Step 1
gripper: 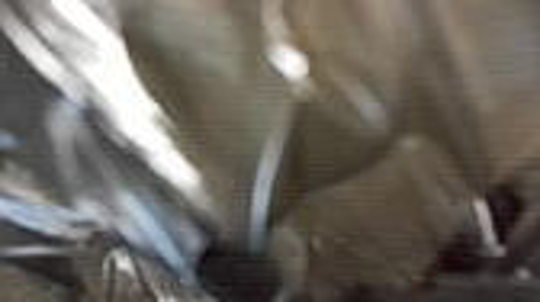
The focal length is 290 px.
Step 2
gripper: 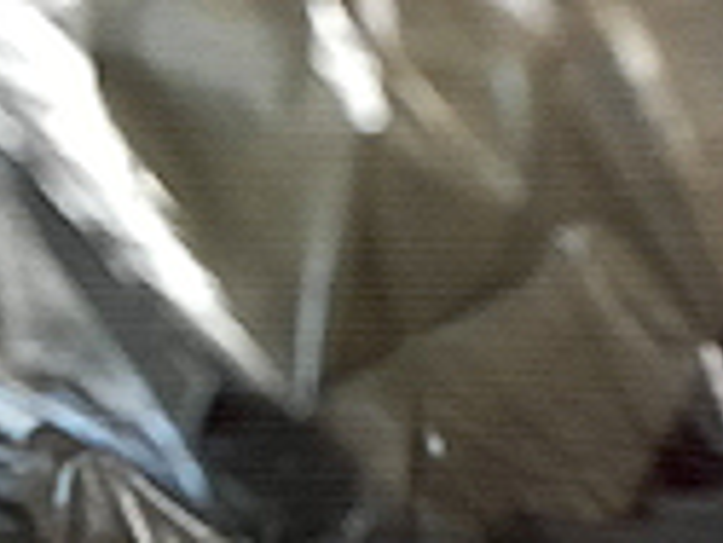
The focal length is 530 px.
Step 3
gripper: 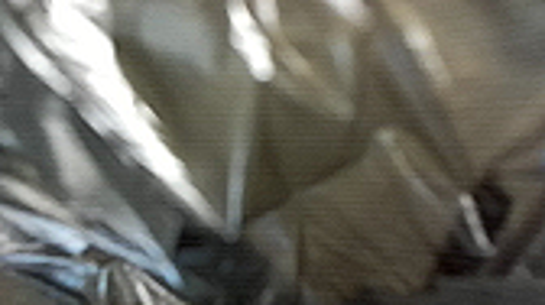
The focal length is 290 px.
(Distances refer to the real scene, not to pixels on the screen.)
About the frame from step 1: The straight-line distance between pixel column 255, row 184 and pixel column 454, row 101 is 100 mm.
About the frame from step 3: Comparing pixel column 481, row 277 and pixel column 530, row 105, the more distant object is pixel column 530, row 105.
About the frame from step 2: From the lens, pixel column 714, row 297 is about 115 mm away.
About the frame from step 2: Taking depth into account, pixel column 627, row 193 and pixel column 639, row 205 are 3 mm apart.
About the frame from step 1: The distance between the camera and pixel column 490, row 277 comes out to 110 mm.
